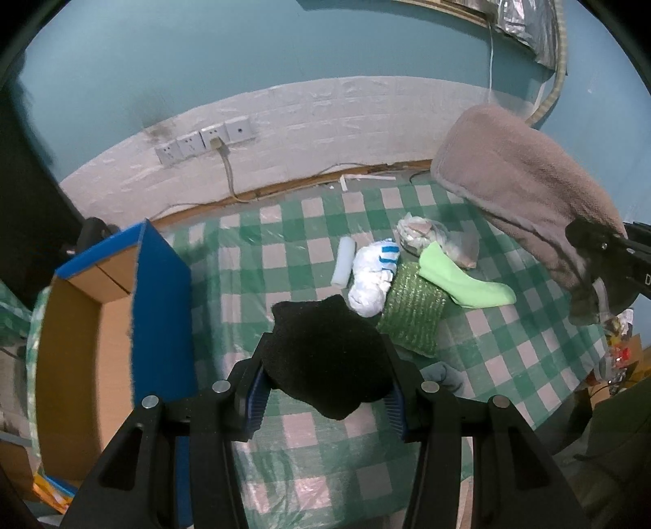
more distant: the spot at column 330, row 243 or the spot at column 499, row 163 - The spot at column 330, row 243
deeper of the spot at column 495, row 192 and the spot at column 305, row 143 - The spot at column 305, row 143
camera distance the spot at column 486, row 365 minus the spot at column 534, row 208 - 0.104 metres
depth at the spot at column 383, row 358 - 0.092 metres
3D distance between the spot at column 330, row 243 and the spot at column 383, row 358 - 0.246 metres
